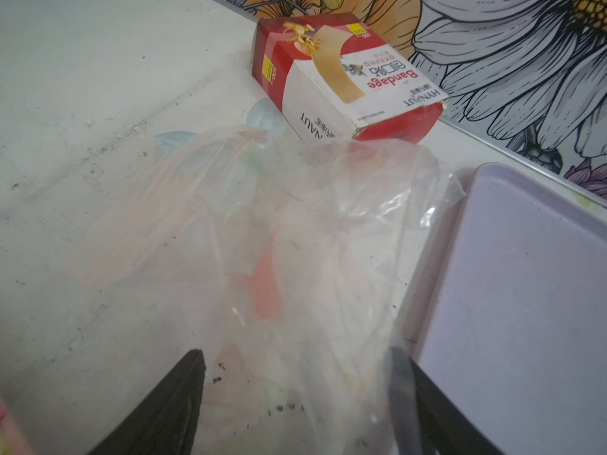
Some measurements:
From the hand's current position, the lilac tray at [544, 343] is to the right.
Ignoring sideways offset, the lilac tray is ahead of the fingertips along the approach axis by 45 millimeters.
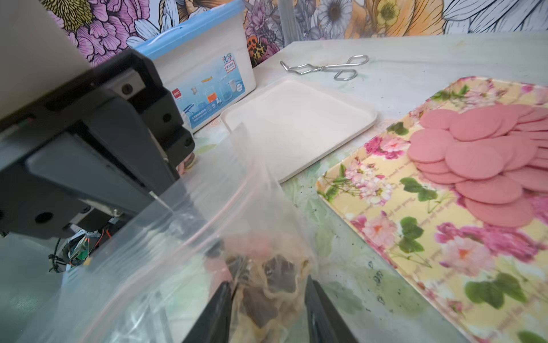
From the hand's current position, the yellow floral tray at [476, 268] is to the right.
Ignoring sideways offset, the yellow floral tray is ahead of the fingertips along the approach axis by 50 millimeters.
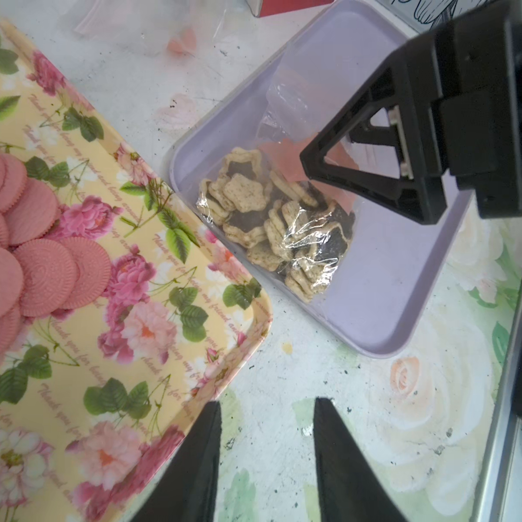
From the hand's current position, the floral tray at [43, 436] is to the left.
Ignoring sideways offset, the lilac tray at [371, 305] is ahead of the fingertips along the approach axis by 128 millimeters.
